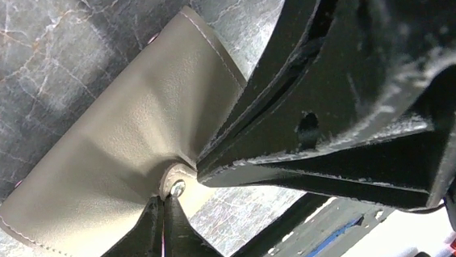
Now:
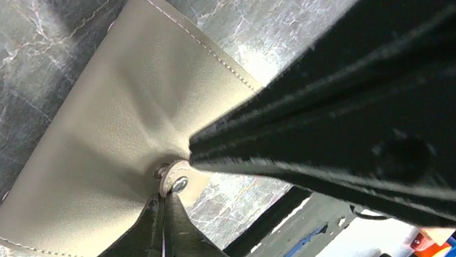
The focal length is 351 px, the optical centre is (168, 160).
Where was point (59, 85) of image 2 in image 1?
[99, 55]
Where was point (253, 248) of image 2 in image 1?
[284, 237]
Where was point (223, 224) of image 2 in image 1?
[256, 209]
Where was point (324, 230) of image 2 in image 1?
[359, 223]
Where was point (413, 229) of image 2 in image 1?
[453, 227]
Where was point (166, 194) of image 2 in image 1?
moved
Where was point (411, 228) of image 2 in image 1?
[452, 226]
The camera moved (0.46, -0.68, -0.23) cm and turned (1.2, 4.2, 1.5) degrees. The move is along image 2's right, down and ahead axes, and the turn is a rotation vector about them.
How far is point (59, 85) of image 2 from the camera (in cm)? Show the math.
Same point in image 1: (99, 55)
Lens distortion: small
With the camera's turn undone = (99, 55) rotated by (-1.2, -4.2, -1.5) degrees = (70, 63)
Parallax in y = 63 - 85 = -22 px
Pixels from centre = 63 - 160 = -97 px
Depth = (focal length * move down - pixels from centre * move ahead) / parallax = (351 * (-0.68) - (-97) * (-0.23)) / (-22) = (-238.68 - 22.31) / (-22) = -260.99 / (-22) = 11.9 cm
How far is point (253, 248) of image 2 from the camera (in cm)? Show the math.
Same point in image 1: (284, 237)
Lens distortion: small
With the camera's turn undone = (284, 237) rotated by (-1.2, -4.2, -1.5) degrees = (259, 240)
Parallax in y = 240 - 248 = -8 px, too small to triangulate
Depth by eye ~ 28.4 cm
